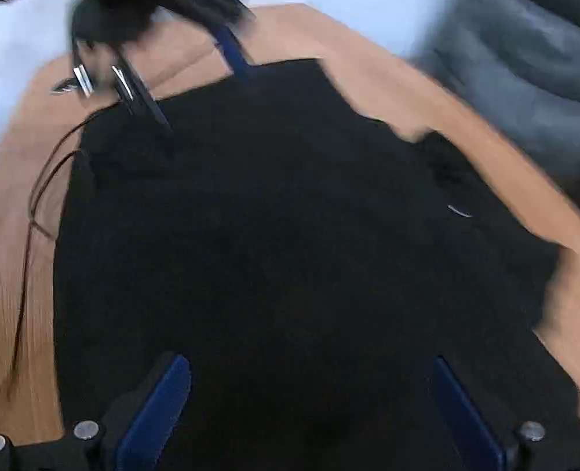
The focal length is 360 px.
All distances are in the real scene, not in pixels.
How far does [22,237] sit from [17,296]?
8.2 centimetres

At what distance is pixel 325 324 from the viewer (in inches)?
10.09

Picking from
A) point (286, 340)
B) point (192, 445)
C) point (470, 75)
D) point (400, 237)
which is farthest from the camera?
point (470, 75)

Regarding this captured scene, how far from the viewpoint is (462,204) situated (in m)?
0.34

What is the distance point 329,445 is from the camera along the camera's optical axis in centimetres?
20.7

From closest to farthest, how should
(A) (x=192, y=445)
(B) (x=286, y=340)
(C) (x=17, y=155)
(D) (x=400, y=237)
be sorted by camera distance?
1. (A) (x=192, y=445)
2. (B) (x=286, y=340)
3. (D) (x=400, y=237)
4. (C) (x=17, y=155)

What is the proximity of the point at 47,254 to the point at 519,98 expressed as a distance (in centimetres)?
105.1

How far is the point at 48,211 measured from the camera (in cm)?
34.5

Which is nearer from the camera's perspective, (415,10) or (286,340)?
(286,340)

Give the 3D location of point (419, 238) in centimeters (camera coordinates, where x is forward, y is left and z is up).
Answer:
(31.0, -11.7, -0.2)

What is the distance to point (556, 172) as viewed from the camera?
78.7 cm

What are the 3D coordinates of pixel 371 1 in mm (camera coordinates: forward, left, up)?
(843, -220, 672)

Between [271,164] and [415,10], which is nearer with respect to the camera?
[271,164]

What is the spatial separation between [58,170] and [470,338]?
19.42 inches

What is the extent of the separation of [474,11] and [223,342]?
0.99m

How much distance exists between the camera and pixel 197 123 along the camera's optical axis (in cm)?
40.5

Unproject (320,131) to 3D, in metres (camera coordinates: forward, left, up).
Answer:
(0.406, -0.034, 0.122)

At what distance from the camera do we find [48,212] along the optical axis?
344 millimetres

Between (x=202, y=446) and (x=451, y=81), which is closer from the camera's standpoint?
(x=202, y=446)

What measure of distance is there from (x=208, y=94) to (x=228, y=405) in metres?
0.40

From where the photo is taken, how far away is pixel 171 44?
61.0 centimetres

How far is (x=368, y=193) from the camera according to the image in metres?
0.34

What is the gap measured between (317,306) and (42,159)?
0.43 metres
